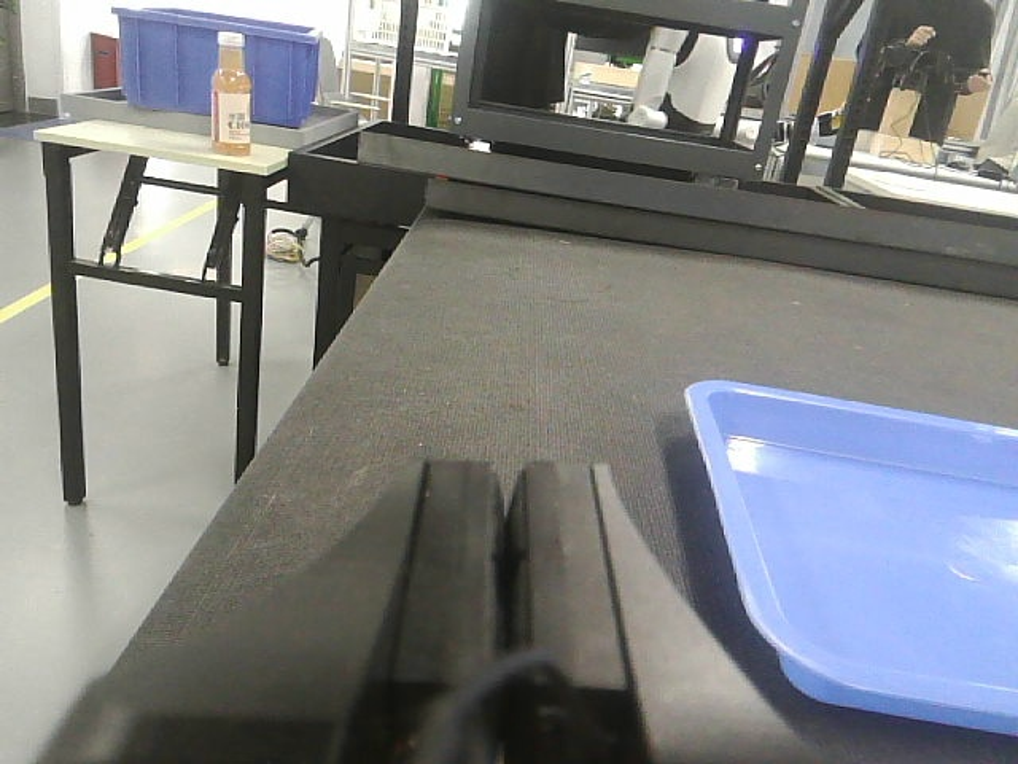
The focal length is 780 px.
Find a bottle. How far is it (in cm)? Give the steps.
Position in the image: (233, 96)
Edges: (231, 34), (231, 153)
Size in the image = 153 − 34 = 119 px
Real size ≈ 19.4 cm
Distance = focal length × real size / size in the image = 780 × 19.4 / 119 = 127.2 cm
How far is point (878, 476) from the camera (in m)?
0.475
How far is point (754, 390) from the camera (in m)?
0.497
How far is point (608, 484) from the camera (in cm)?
10.5
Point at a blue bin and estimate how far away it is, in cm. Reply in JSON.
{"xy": [161, 54], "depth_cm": 146.8}
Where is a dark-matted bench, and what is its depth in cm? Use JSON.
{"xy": [525, 319], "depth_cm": 67.2}
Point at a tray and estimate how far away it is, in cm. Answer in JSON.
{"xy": [891, 557], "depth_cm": 39.9}
